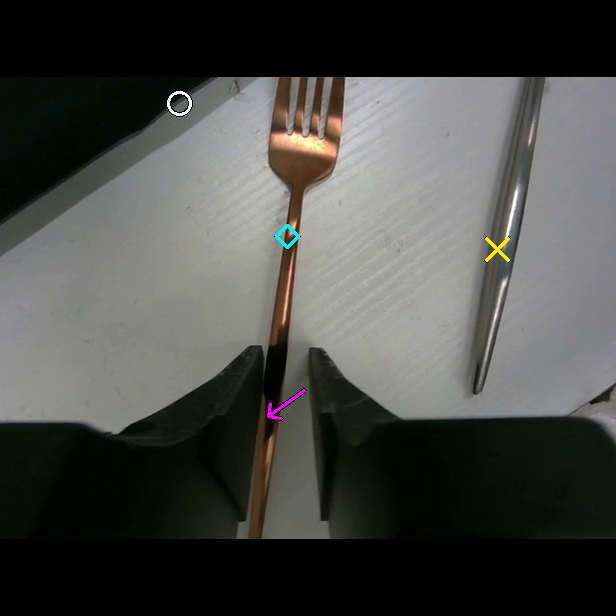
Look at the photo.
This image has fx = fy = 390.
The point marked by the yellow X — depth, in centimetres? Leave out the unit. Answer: 15.2
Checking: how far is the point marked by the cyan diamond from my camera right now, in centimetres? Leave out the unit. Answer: 14.8
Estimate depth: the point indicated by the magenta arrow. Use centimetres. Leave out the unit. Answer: 15.1
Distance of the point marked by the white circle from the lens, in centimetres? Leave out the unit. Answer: 14.6
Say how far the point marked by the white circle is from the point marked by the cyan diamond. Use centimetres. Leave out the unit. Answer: 6.4
